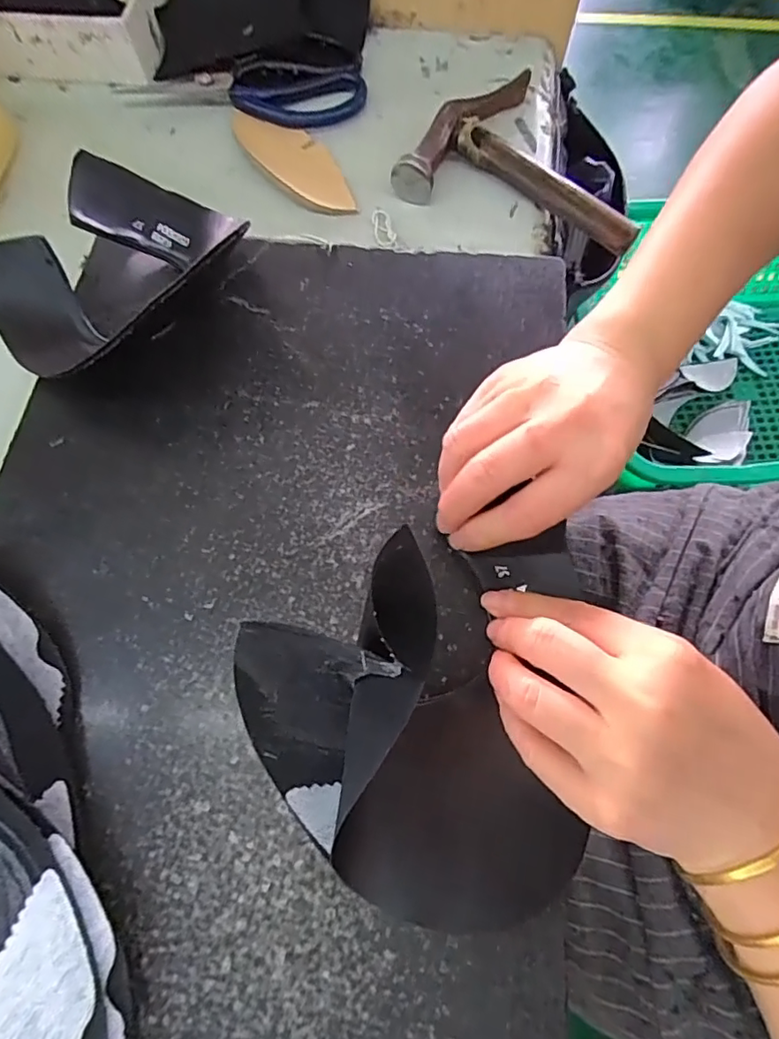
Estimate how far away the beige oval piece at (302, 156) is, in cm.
41.9
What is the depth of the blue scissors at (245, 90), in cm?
44.0
